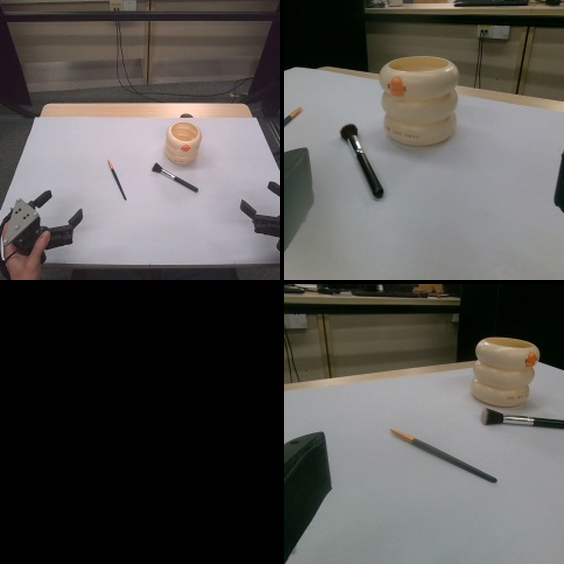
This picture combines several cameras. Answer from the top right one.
check: width of the cream ringed cup near x=419, y=96 < 4 cm?
1) No 2) Yes
1)
So how far away from us is the black makeup brush near x=361, y=160 in this picture?
1) 65.6 cm 2) 143.6 cm 3) 30.0 cm 4) 314.4 cm
3)
